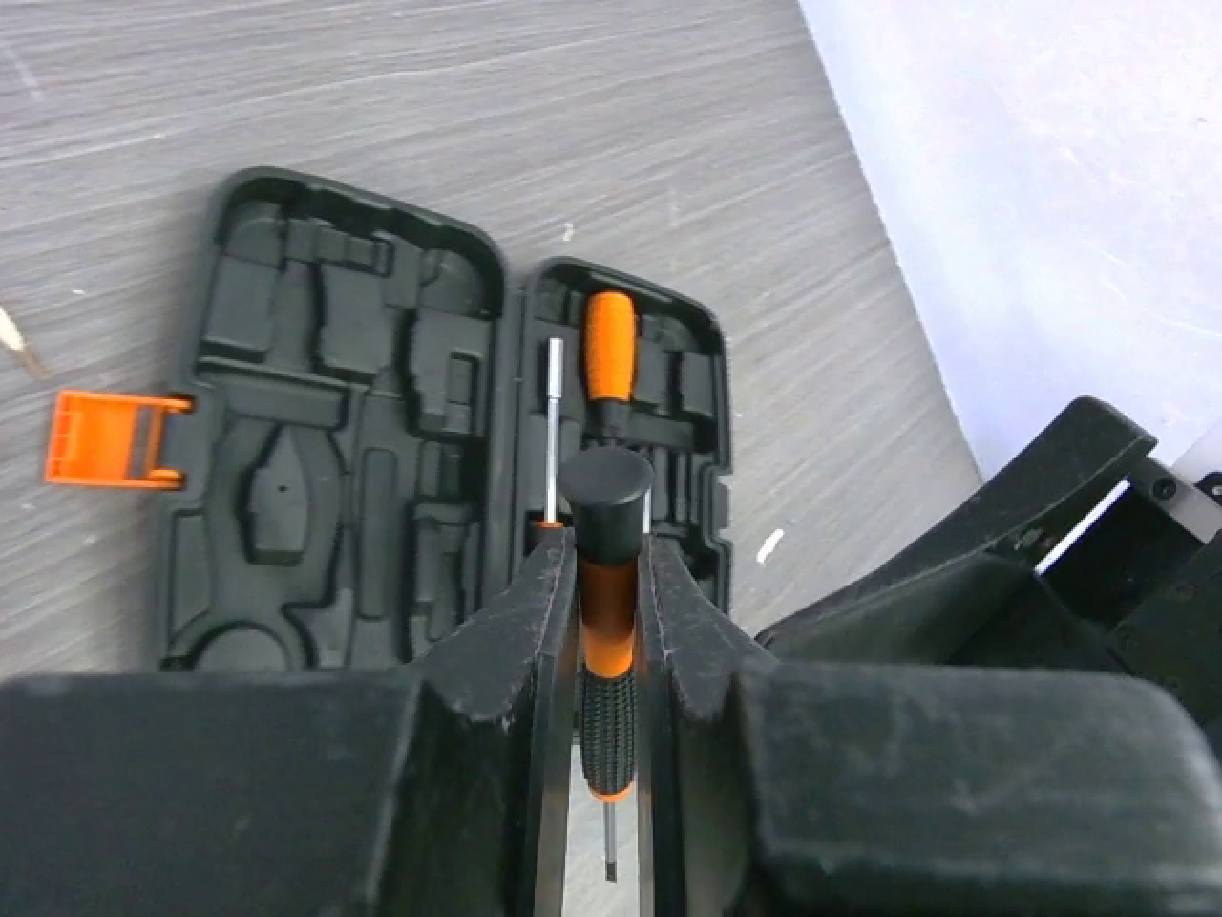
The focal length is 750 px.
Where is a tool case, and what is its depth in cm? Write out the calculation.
Pixel: (337, 459)
Edges: (56, 419), (730, 419)
Apparent size = 730 - 56 = 674 px
Physical size ≈ 33.6 cm
Depth = focal length × physical size / apparent size = 750 × 33.6 / 674 = 37.4 cm
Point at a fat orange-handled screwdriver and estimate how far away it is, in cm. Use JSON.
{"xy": [604, 478], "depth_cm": 12.5}
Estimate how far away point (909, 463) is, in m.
0.63
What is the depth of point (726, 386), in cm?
46.4
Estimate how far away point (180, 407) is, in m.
0.29
